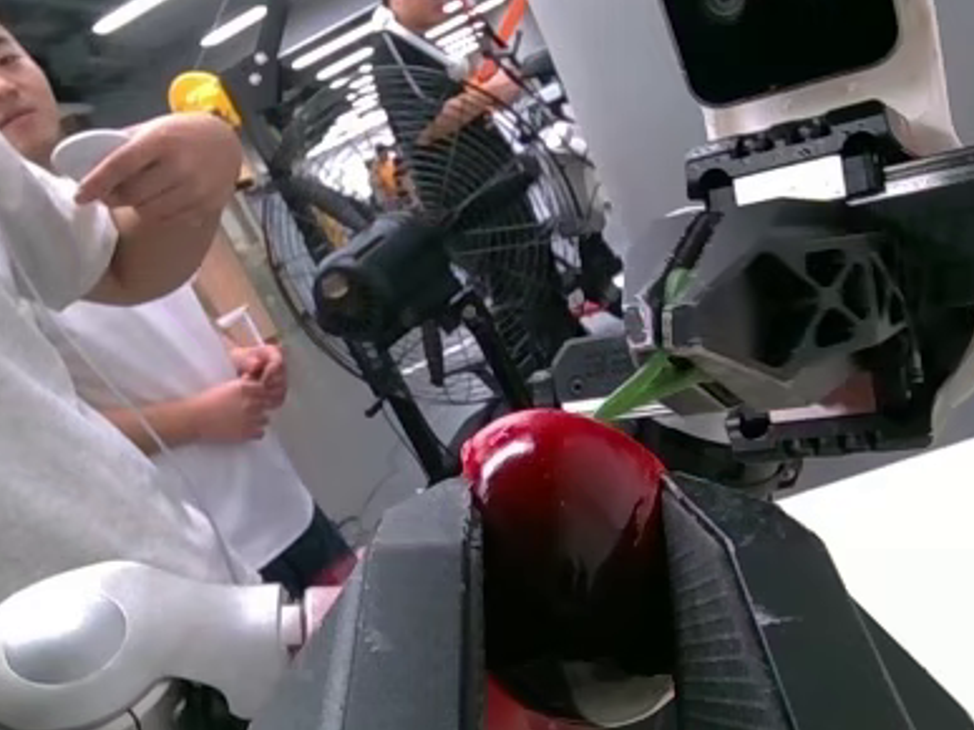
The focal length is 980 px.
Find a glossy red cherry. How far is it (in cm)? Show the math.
Pixel: (565, 489)
Edge pixels: (561, 415), (574, 719)
Apparent size = √((574 - 561)² + (719 - 415)²) = 304 px
Real size ≈ 3.0 cm
Distance from the camera = focal length · real size / apparent size = 980 · 3.0 / 304 = 9.7 cm
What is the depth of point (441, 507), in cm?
8.6
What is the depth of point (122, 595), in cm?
29.8
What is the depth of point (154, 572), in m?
0.32
